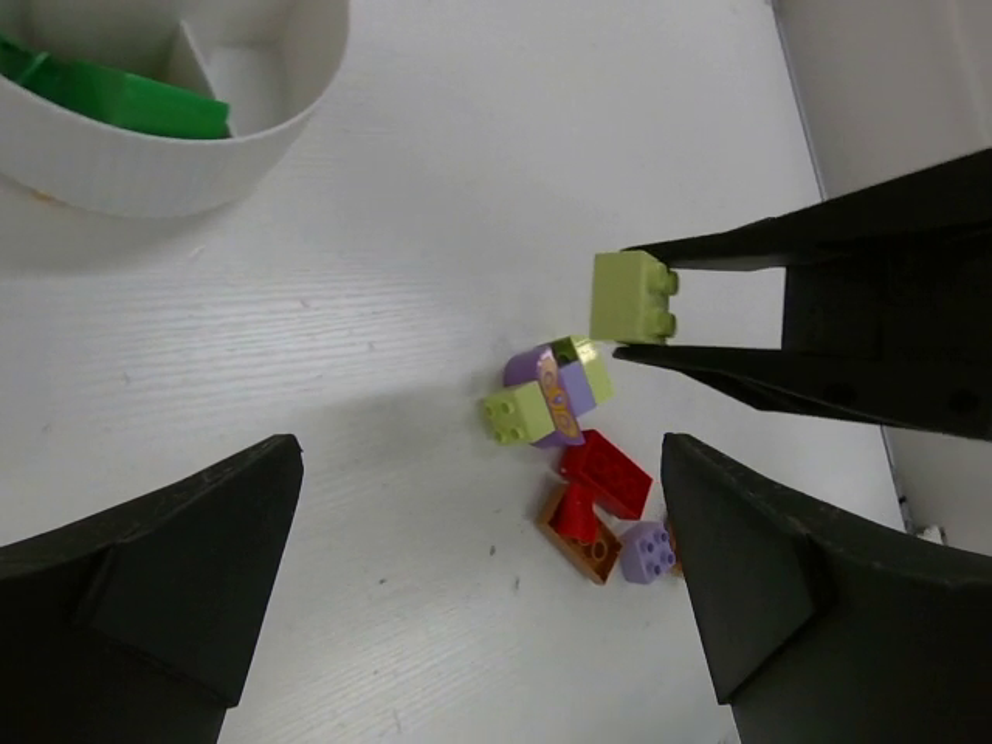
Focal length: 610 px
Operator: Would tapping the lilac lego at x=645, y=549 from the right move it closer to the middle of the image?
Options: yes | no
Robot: yes
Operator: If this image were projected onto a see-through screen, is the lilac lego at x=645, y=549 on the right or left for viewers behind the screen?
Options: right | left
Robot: left
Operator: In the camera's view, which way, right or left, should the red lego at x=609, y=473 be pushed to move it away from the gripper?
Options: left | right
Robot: right
